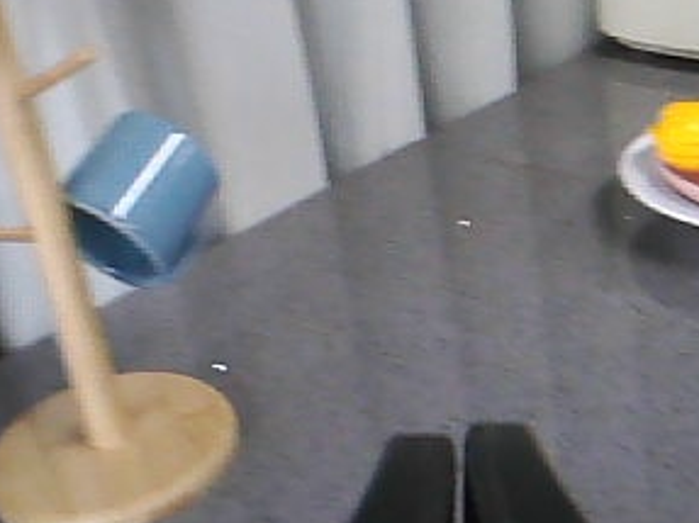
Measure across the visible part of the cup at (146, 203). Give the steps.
Real size ≈ 6.7 cm
Opposite edges: (83, 161), (198, 238)
Apparent size = √((198 − 83)² + (238 − 161)²) = 138 px
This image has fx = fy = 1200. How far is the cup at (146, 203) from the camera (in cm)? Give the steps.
Depth = focal length × real size ÷ apparent size = 1200 × 6.7 ÷ 138 = 58.3 cm
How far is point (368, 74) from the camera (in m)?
0.89
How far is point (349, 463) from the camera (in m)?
0.57
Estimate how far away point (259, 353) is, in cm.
66.8
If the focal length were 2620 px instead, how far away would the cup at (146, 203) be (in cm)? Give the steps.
Depth = focal length × real size ÷ apparent size = 2620 × 6.7 ÷ 138 = 127.2 cm
